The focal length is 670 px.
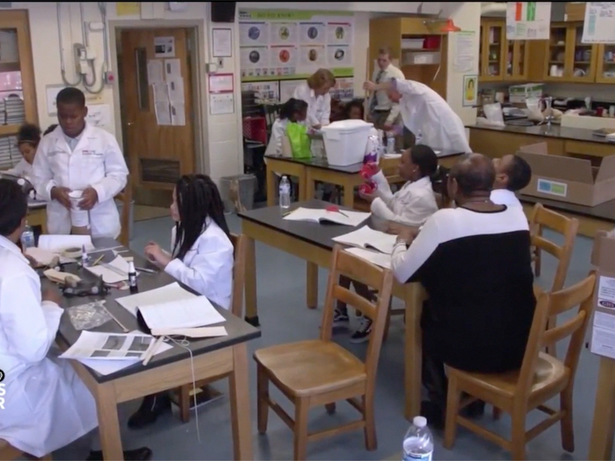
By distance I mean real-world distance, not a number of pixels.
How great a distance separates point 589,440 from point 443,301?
840 mm

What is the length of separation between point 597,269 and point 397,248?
91 cm

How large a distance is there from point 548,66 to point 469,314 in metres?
7.57

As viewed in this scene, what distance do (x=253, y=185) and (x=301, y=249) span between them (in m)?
3.27

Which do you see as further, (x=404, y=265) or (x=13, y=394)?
(x=404, y=265)

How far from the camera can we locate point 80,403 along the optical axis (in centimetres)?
224

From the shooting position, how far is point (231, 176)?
6448 millimetres

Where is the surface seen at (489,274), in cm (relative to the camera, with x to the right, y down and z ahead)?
(63, 15, 238)

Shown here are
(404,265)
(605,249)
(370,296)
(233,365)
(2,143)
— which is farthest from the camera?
(2,143)

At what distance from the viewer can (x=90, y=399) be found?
2.27 meters

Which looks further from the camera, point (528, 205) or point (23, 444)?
point (528, 205)

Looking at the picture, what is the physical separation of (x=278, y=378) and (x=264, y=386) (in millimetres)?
224

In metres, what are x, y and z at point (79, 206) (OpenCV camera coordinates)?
(-1.17, -0.12, 3.38)

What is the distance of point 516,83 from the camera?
31.1 feet

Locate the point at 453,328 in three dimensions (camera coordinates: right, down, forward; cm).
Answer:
(53, 36, 248)

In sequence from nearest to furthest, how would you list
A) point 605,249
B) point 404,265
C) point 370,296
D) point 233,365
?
1. point 605,249
2. point 233,365
3. point 404,265
4. point 370,296

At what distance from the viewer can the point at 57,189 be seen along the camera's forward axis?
340 cm

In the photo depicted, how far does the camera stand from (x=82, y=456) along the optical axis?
254cm

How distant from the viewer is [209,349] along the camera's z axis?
2.01 meters

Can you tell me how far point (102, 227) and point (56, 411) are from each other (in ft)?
5.11

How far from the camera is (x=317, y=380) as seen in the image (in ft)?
7.81

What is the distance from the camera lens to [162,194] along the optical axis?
6.69m

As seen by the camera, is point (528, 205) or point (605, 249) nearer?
point (605, 249)
